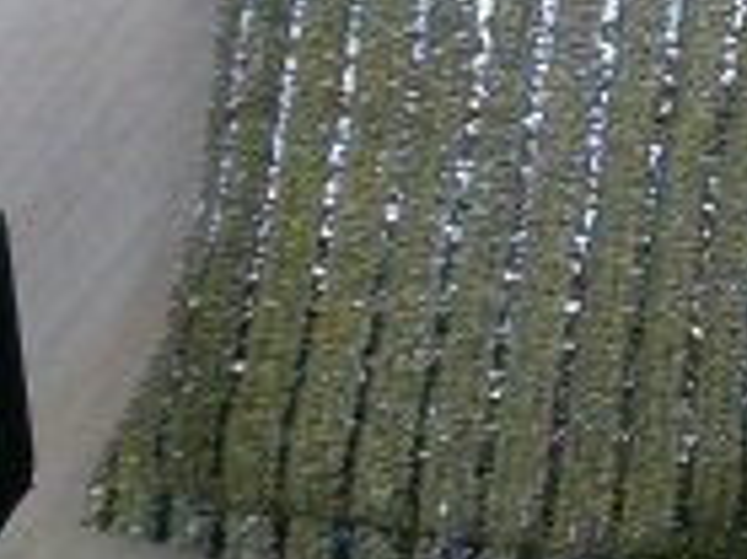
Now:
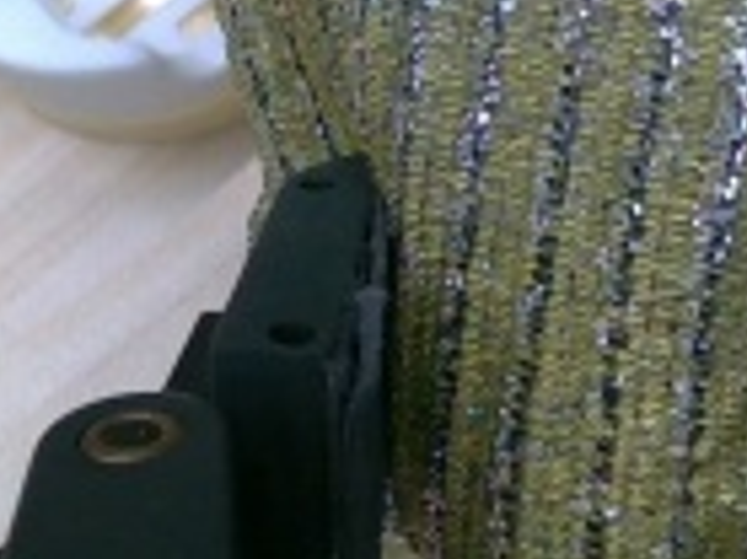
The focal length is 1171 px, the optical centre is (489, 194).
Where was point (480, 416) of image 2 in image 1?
moved
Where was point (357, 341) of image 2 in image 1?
on the gripper
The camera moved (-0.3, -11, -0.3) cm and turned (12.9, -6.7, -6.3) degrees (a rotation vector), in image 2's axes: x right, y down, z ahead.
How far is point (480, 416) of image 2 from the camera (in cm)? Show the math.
Match in image 1: it moved, so can't triangulate
Depth by eye ≈ 9.2 cm
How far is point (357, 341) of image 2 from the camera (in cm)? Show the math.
Match in image 1: it moves with the camera, so can't triangulate
Depth by eye ≈ 8.3 cm
